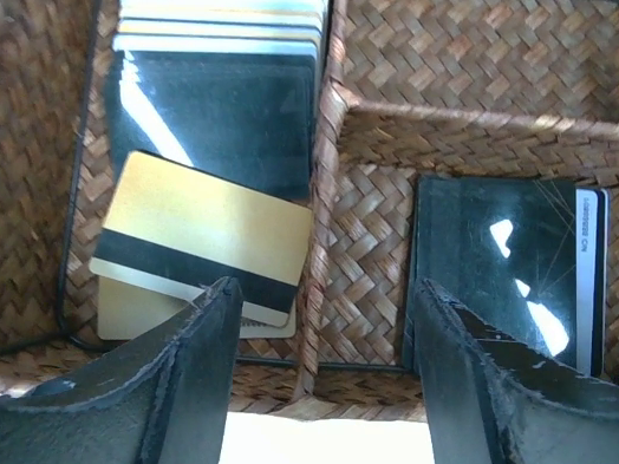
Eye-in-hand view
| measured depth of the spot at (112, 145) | 22.0 cm |
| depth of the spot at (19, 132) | 18.1 cm |
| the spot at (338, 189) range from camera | 23.5 cm |
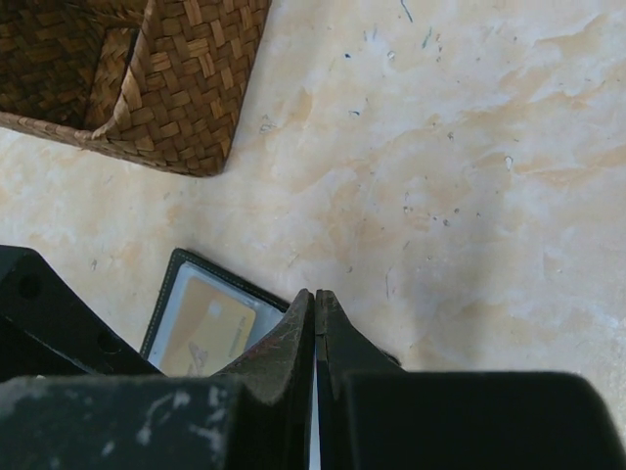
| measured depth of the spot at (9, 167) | 38.2 cm |
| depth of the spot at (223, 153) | 26.0 cm |
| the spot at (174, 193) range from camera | 28.7 cm |
